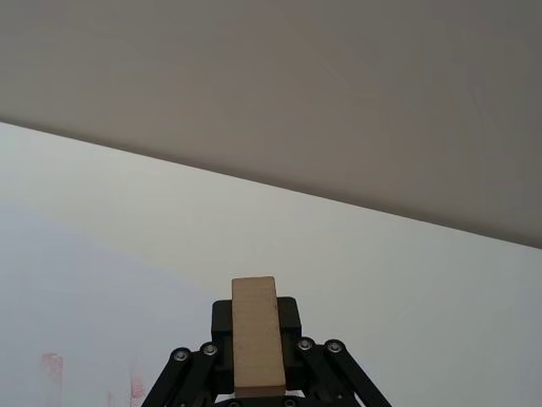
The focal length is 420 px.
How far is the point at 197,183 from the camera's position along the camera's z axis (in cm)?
36.7

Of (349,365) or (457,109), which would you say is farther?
(457,109)

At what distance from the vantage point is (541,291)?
31.7 cm

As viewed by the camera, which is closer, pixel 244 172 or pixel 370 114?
pixel 370 114

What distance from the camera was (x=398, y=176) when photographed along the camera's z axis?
349 mm

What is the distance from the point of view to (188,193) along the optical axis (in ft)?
1.176

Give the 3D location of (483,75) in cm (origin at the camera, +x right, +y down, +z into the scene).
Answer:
(14.6, -8.8, 29.2)

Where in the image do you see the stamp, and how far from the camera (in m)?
(257,336), 0.142 m

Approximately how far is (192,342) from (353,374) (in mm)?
157

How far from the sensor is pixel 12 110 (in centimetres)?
43.2

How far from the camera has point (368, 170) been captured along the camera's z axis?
1.156ft

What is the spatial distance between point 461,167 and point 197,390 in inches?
11.01

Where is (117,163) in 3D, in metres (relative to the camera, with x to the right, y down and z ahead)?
(-0.144, -0.037, 0.379)

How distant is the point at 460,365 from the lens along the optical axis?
10.72 inches

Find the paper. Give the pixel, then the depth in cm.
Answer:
(35, 279), 28.1 cm

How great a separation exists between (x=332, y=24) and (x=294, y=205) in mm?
145

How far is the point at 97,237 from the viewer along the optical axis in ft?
1.032

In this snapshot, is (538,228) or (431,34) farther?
(538,228)

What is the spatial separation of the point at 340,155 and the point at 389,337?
0.150 meters
